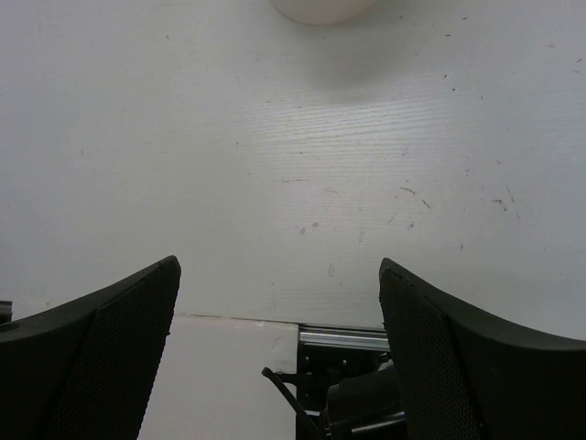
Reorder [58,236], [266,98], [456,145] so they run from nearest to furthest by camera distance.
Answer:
1. [456,145]
2. [266,98]
3. [58,236]

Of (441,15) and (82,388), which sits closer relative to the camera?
(82,388)

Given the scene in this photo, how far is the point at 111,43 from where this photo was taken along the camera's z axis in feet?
1.516

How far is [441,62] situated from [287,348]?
33.9 centimetres

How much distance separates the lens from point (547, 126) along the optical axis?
334 mm

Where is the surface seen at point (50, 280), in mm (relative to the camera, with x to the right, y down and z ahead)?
(-329, 74, 481)

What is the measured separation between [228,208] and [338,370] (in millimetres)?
215

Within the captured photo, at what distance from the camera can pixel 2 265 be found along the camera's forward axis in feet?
1.652

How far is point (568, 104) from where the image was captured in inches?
12.98

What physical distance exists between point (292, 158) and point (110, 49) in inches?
11.45

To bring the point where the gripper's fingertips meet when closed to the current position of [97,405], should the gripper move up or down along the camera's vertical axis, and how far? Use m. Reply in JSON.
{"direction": "down", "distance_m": 0.028}

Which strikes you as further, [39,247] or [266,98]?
[39,247]

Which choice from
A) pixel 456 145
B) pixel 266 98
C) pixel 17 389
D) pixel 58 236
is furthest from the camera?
pixel 58 236

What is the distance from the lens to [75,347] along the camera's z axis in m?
0.079

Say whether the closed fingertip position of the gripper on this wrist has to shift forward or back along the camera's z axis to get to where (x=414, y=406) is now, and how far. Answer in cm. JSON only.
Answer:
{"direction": "back", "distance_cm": 4.6}

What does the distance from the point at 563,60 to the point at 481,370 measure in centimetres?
38.8

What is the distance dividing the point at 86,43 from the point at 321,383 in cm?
52.0

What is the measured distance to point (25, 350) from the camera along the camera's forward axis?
0.065 meters

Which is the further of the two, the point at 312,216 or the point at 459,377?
the point at 312,216

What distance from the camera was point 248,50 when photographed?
41.3 cm

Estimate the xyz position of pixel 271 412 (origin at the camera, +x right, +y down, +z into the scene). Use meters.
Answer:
(-0.024, 0.207, 0.396)

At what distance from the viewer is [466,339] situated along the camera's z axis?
72 millimetres

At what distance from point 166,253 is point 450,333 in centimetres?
40.4

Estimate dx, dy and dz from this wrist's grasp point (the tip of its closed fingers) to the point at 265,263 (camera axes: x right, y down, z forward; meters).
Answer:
(-0.025, 0.026, 0.254)

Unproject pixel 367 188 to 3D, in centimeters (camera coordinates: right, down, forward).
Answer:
(7.8, -3.9, 37.5)

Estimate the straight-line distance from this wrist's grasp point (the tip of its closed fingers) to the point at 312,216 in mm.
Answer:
243

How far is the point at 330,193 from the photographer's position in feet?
1.265
